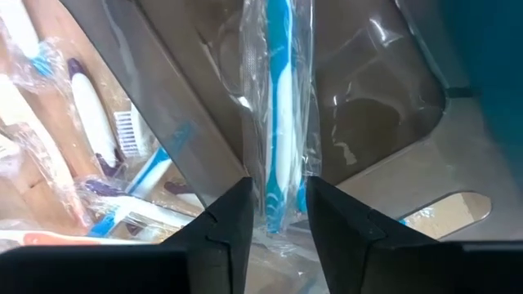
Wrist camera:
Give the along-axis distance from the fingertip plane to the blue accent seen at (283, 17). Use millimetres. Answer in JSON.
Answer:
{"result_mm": 32}
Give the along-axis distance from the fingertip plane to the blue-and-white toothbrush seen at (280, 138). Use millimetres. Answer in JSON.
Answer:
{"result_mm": 20}
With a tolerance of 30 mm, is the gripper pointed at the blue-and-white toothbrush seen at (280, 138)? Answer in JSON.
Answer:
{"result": true}
